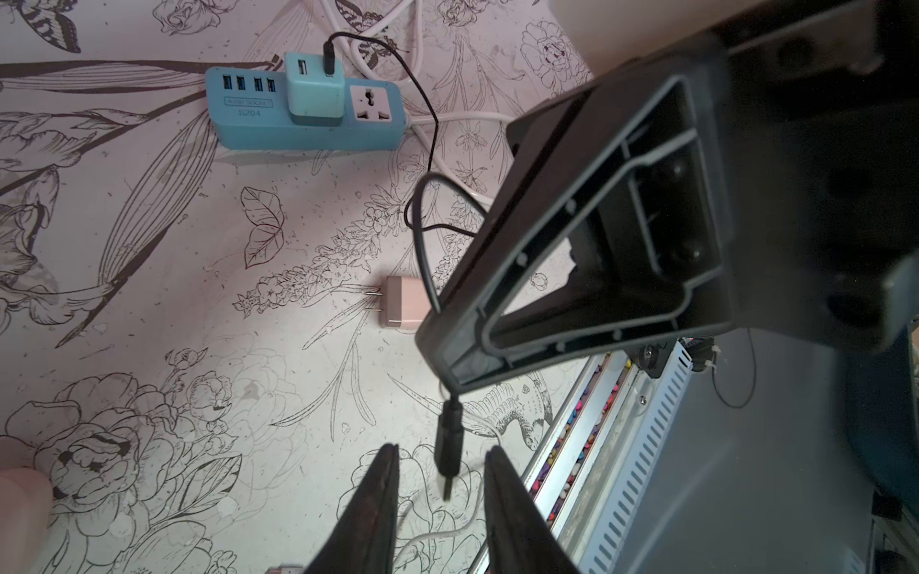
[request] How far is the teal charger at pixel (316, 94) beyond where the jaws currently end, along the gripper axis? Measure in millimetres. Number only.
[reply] 211
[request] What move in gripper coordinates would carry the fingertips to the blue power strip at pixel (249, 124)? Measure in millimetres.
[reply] 153 to the left; 77 up; 217 forward
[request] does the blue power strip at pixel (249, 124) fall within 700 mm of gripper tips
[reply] yes
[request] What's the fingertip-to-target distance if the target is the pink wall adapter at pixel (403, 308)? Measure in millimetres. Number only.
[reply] 181
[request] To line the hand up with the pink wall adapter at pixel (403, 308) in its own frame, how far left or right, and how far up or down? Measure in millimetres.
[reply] 34 to the left; 53 down
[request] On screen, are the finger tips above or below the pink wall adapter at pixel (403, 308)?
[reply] below
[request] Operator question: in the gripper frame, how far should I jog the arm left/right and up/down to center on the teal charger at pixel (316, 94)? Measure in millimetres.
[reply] 95 to the left; 96 up
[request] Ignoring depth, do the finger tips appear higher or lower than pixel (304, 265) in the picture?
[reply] lower
